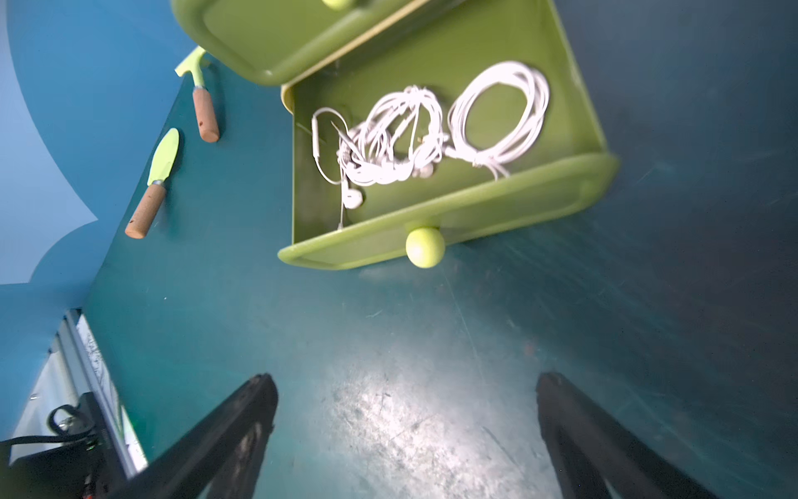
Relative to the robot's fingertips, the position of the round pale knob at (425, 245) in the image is higher.
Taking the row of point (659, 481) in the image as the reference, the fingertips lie above it.
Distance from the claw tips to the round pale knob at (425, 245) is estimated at 0.081 m.
